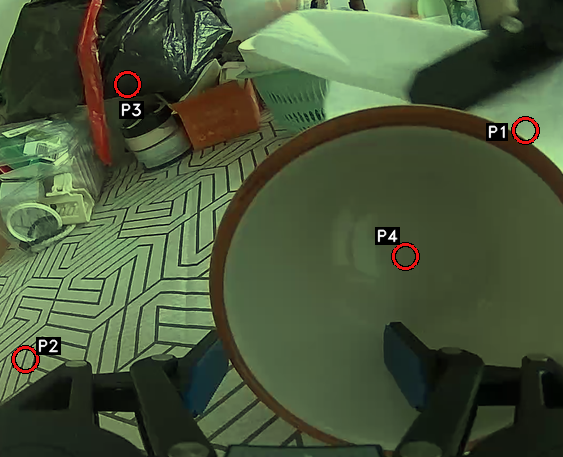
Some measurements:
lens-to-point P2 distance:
24.3 cm
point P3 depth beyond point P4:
26.6 cm
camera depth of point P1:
9.3 cm
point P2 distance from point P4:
27.9 cm
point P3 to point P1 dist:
40.3 cm
